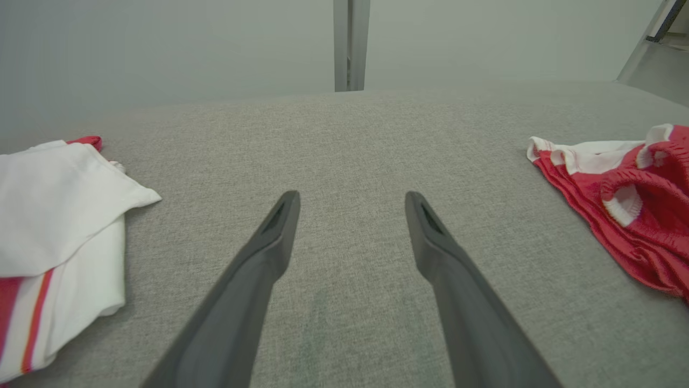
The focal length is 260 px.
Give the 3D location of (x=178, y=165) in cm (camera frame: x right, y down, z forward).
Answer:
(-14.2, -1.9, 22.0)

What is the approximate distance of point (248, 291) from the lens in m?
0.066

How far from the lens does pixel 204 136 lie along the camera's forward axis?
0.256 meters

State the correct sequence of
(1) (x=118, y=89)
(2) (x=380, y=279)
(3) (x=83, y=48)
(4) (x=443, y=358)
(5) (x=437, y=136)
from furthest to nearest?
(1) (x=118, y=89) → (3) (x=83, y=48) → (5) (x=437, y=136) → (2) (x=380, y=279) → (4) (x=443, y=358)

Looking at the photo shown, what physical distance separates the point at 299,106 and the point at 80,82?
0.527 m

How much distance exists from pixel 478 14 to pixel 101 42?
0.806m

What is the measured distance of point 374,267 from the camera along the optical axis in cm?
15.6

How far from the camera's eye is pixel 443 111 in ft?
1.005

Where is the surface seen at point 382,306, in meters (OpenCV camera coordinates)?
(0.020, 0.064, 0.140)

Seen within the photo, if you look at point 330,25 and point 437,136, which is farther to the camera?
point 330,25

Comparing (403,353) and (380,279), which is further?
(380,279)

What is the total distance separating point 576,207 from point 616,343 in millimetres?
96

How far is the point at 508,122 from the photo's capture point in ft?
0.951

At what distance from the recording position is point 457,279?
7.1cm

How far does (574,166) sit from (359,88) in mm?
532

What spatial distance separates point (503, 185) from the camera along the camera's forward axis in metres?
0.210

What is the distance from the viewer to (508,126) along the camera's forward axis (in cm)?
28.2
